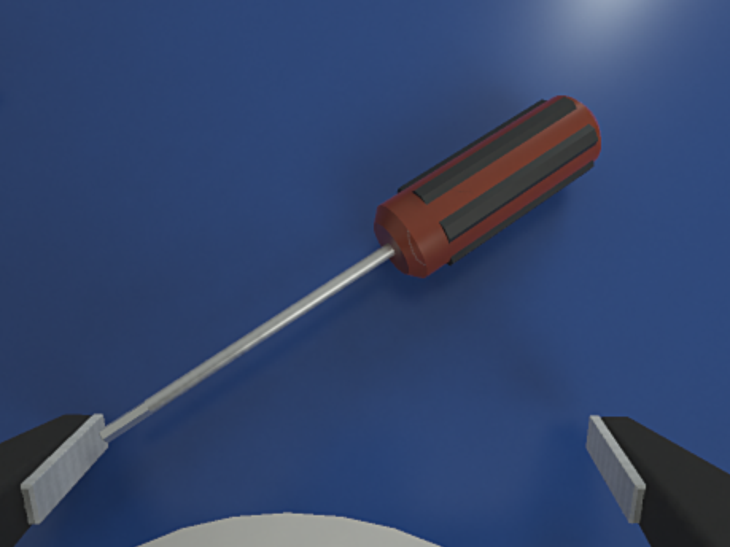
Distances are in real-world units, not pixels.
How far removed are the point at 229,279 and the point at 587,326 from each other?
9.1 cm

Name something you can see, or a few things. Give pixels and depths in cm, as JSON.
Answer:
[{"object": "screwdriver", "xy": [439, 217], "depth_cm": 11.7}]

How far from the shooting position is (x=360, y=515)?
0.116 meters

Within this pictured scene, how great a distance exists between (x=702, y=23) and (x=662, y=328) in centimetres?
10.7

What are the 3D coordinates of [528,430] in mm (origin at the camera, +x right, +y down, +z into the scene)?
(39, 37, 122)

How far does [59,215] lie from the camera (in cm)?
13.9

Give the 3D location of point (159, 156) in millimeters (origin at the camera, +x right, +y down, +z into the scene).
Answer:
(-54, -31, 145)

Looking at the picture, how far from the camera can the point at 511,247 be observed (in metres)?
0.137

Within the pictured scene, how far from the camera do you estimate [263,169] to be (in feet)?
0.473

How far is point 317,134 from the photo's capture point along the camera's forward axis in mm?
148

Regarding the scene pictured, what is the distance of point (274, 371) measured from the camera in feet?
0.414

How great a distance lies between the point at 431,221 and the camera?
0.382ft

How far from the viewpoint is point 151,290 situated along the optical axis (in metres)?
0.133
